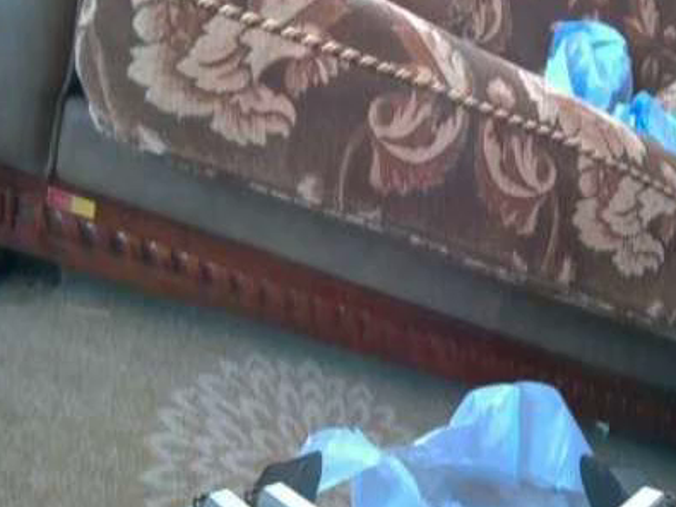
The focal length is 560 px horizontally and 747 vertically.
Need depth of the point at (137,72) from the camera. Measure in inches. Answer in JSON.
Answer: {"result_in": 26.7}
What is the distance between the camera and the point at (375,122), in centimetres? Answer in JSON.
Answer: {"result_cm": 72.5}
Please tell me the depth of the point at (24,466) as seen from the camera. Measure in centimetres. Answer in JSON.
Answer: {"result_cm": 66.7}
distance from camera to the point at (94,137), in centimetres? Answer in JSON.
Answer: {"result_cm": 77.6}
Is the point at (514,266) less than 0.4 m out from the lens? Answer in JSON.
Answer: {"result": false}
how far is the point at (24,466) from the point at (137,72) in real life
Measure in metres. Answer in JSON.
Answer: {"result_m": 0.351}
